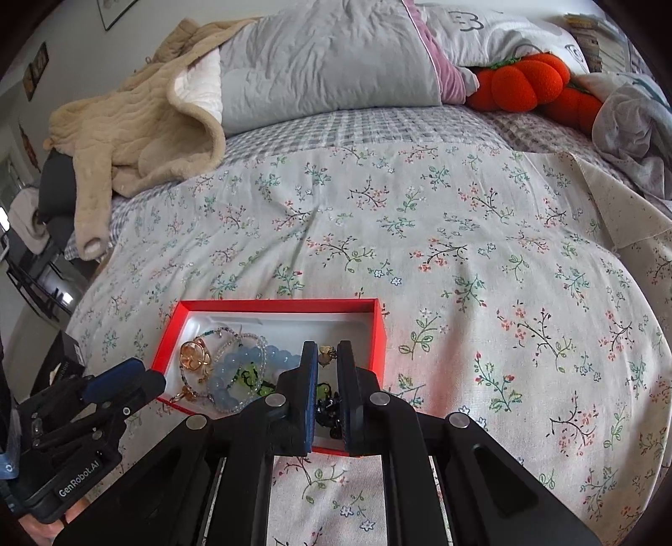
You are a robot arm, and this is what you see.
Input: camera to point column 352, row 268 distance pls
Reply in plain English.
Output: The distance from the camera to point column 352, row 268 is 9.7 inches.
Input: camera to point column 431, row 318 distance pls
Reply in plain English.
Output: The distance from the camera to point column 431, row 318 is 7.8 inches.
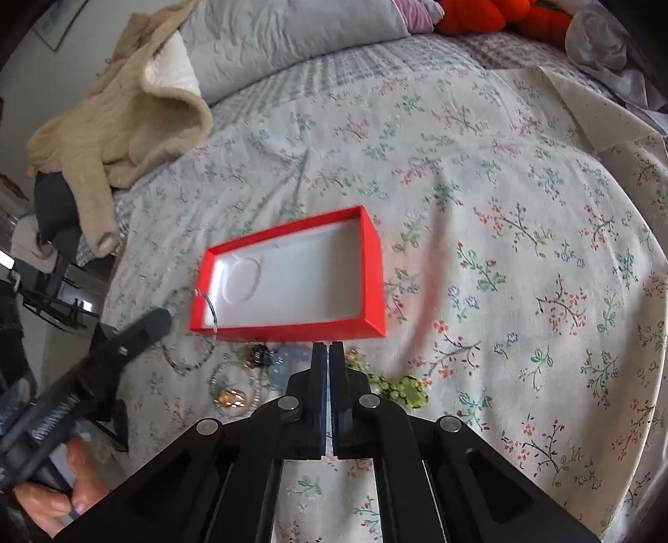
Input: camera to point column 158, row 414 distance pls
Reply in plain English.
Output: The distance from the camera to point column 158, row 414 is 10.0 inches.
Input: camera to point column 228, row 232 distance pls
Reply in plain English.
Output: The distance from the camera to point column 228, row 232 is 13.4 inches.
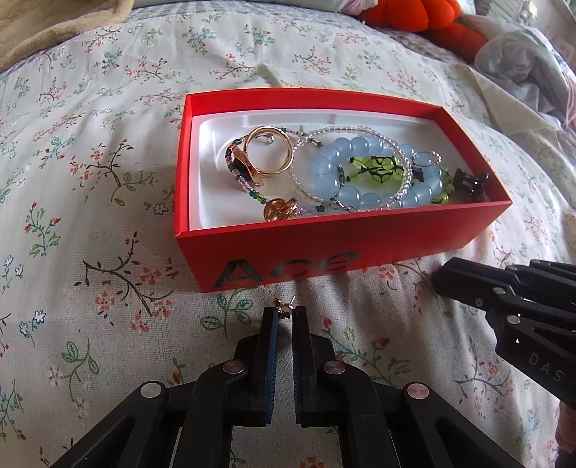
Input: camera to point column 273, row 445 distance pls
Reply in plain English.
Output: The distance from the camera to point column 273, row 445 is 3.7 inches.
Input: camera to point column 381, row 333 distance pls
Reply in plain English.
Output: The distance from the camera to point column 381, row 333 is 5.1 inches.
